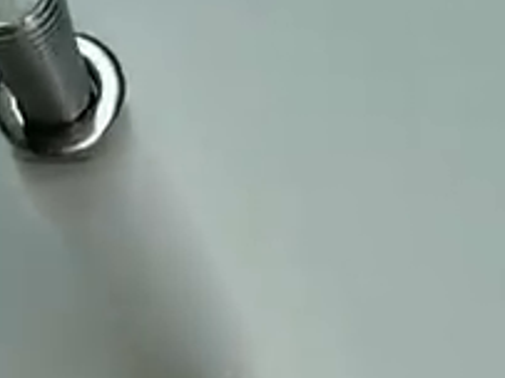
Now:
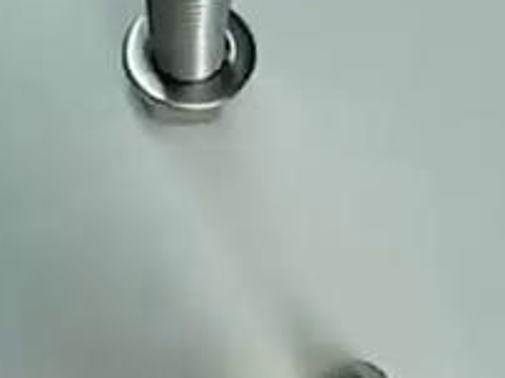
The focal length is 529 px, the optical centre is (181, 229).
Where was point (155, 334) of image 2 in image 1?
[22, 367]
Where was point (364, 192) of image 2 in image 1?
[241, 239]
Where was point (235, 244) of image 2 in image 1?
[100, 286]
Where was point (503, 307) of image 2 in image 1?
[389, 364]
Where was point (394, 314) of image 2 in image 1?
[261, 366]
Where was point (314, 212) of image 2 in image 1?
[184, 258]
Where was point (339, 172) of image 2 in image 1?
[216, 217]
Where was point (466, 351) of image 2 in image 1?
out of view
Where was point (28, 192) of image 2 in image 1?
out of view
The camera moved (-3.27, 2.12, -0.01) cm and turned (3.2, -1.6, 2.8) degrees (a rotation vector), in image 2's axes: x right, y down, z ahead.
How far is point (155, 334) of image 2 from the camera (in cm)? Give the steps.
In image 1: (22, 367)
Lens distortion: too large to triangulate
Depth by eye ≈ 14.3 cm
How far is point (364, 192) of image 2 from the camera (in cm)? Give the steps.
In image 1: (241, 239)
Lens distortion: too large to triangulate
Depth by eye ≈ 15.1 cm
